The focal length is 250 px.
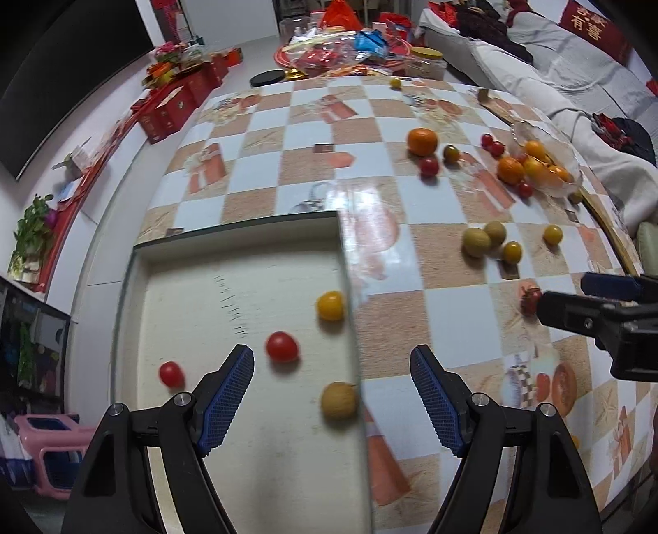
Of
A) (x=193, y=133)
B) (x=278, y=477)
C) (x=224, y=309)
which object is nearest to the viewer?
(x=278, y=477)

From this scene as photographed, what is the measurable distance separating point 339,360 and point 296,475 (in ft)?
0.316

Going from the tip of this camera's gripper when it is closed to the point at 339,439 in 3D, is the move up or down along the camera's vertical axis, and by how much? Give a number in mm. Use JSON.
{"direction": "down", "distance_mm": 79}

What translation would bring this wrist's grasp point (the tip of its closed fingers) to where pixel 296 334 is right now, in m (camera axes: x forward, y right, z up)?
(0.059, -0.026, -0.007)

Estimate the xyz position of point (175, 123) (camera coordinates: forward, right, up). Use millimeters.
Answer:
(1359, -1167, 1183)

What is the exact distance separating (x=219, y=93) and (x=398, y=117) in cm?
225.0

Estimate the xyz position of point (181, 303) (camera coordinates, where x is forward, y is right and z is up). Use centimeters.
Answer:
(20.6, -13.9, -2.1)

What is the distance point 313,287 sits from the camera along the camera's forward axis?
205 mm

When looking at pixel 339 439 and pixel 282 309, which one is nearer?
pixel 339 439

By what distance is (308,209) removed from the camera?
0.243m

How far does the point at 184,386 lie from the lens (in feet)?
0.571

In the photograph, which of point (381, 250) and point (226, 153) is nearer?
point (381, 250)

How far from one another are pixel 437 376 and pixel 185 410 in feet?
0.302

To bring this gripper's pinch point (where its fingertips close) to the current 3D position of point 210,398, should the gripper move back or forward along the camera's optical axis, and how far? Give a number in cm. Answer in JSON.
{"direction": "back", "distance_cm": 5.6}

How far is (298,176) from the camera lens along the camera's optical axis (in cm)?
26.5

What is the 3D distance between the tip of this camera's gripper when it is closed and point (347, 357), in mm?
56

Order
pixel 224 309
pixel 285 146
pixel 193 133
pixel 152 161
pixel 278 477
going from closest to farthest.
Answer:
pixel 278 477 < pixel 224 309 < pixel 285 146 < pixel 193 133 < pixel 152 161

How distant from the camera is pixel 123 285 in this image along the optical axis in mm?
183

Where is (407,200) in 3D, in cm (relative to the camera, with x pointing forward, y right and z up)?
(23.9, 7.7, 8.1)

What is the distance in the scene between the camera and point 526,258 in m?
0.202

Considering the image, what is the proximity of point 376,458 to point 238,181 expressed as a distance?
1.020ft

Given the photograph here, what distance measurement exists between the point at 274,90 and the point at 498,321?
51.1 centimetres

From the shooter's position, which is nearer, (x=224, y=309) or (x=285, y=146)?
(x=224, y=309)

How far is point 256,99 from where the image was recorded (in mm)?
367

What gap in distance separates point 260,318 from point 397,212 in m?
0.159

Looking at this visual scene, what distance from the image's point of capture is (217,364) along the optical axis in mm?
181

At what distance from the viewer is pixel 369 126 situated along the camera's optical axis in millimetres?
298
